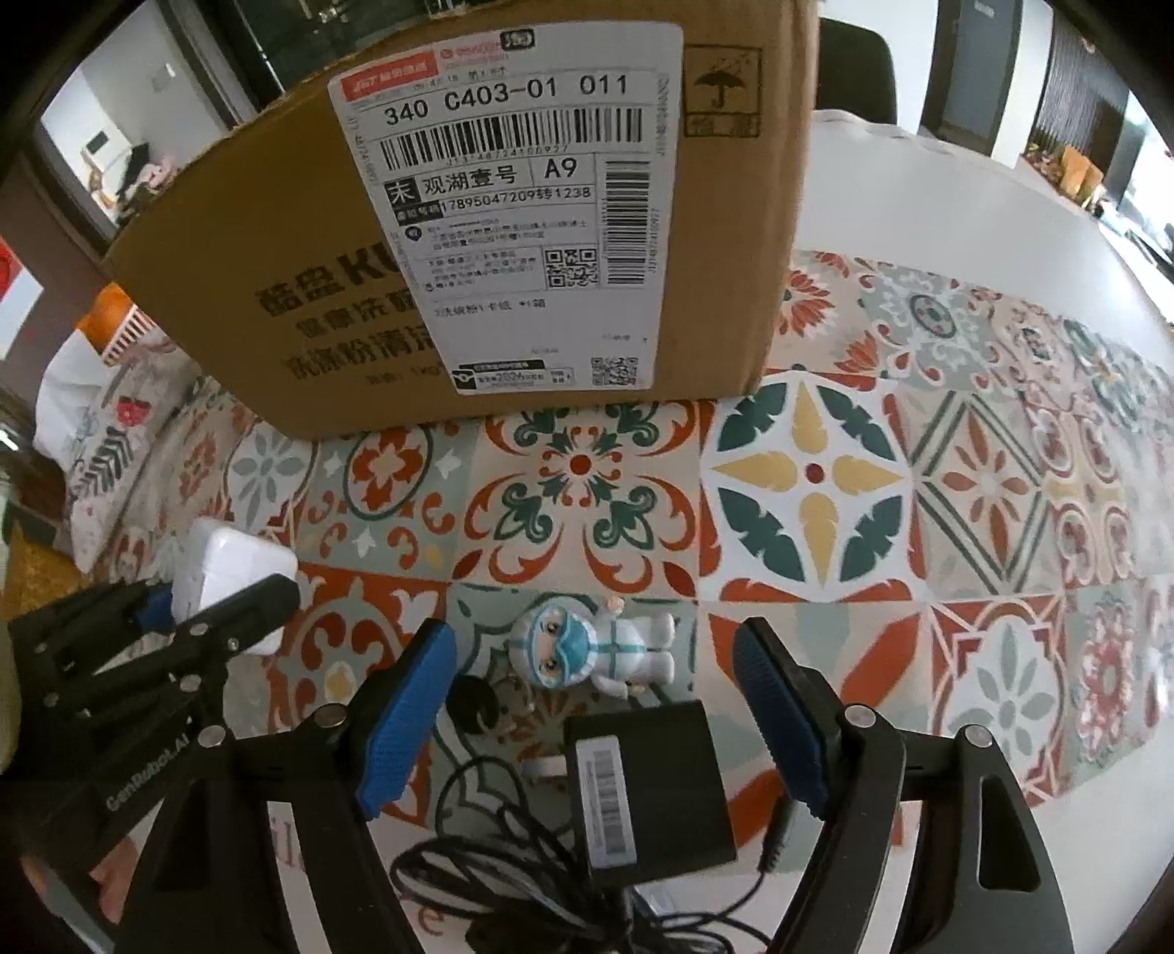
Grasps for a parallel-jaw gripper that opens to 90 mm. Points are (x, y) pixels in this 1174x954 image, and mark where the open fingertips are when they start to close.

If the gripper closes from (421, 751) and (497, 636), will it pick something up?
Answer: No

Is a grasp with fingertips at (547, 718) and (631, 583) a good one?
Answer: Yes

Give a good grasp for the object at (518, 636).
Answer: [[594, 729], [596, 575]]

